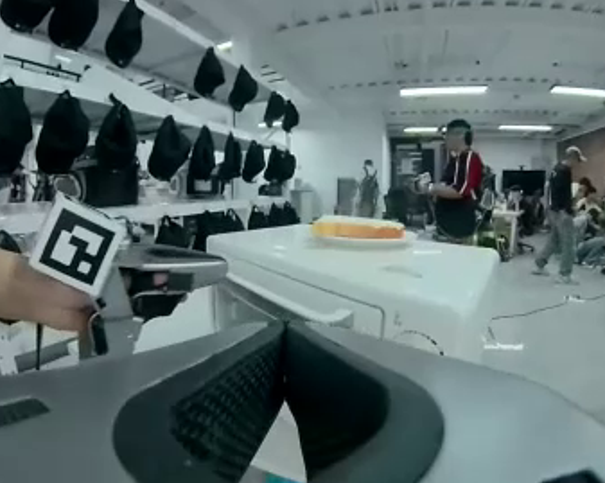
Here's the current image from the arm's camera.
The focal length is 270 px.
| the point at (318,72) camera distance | 365.7 cm. |
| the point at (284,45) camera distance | 260.4 cm. |
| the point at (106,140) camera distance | 74.4 cm. |
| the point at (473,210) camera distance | 193.6 cm. |
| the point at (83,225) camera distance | 18.4 cm. |
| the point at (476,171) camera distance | 187.1 cm. |
